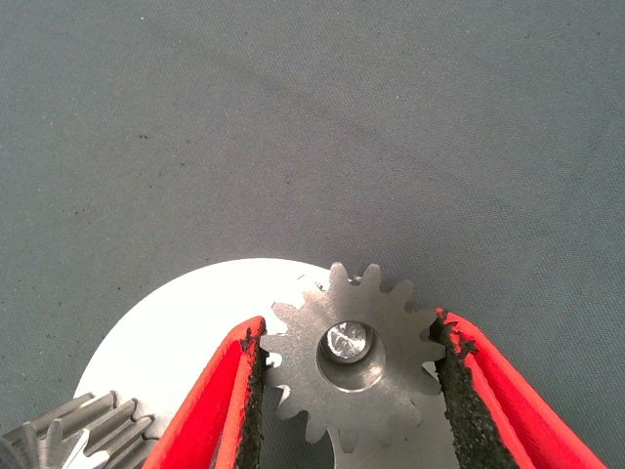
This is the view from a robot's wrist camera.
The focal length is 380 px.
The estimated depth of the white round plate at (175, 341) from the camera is 13.2 centimeters.
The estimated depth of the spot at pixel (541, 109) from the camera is 14.9 centimeters.
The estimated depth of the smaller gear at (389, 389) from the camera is 7.9 centimeters.
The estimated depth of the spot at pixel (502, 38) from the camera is 15.3 centimeters.
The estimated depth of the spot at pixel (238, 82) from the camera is 15.2 centimeters.
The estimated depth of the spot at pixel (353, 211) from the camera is 14.4 centimeters.
